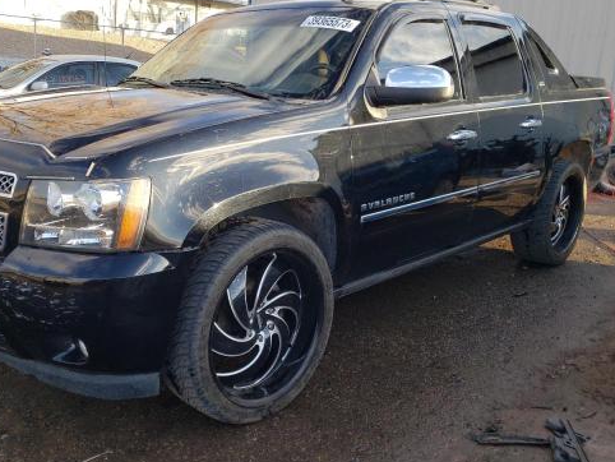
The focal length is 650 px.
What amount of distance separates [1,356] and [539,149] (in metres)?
3.63

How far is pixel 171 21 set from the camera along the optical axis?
4024cm

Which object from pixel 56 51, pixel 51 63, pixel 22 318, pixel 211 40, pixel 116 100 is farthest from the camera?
pixel 56 51

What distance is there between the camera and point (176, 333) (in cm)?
247

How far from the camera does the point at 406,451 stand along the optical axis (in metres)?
2.76

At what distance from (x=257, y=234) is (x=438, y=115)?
149 centimetres

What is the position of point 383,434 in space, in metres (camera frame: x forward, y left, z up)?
(2.87, -0.32, -0.87)

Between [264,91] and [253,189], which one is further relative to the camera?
[264,91]

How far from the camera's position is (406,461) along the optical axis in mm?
2693

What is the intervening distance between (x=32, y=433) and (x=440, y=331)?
2347mm

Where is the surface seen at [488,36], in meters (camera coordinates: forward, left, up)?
(4.32, -1.18, 1.28)

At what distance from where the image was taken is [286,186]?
2.80m

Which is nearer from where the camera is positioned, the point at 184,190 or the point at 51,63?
the point at 184,190

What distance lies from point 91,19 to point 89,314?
38550 mm

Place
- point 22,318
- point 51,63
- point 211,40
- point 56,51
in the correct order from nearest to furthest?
point 22,318 → point 211,40 → point 51,63 → point 56,51

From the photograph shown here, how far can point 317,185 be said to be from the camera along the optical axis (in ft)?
9.63

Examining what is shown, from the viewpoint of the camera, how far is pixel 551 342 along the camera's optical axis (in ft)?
12.9

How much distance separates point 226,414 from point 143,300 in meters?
0.68

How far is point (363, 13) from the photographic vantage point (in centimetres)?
352

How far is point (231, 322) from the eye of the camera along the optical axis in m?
2.79

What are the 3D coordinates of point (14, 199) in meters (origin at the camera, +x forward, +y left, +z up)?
(2.36, 1.09, 0.12)

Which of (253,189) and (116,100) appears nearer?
(253,189)

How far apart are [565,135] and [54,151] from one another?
3.81 meters
